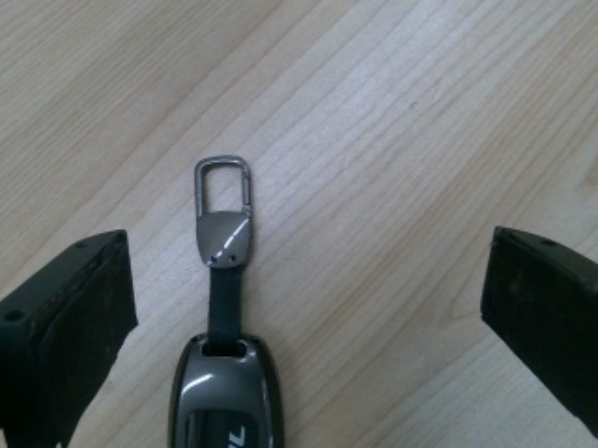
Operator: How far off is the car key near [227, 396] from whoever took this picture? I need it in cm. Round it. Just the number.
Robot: 14
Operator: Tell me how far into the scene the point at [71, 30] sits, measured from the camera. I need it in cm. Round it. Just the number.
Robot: 16
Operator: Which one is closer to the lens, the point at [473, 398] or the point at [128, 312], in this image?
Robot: point at [128, 312]
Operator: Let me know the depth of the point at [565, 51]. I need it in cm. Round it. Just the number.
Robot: 16
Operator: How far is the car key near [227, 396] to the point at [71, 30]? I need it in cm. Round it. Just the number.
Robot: 16
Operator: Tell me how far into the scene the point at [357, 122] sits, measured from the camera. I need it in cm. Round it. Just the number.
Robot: 16
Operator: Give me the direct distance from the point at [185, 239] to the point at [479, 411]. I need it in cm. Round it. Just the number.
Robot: 13
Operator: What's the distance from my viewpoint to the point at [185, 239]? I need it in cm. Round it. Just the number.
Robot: 16
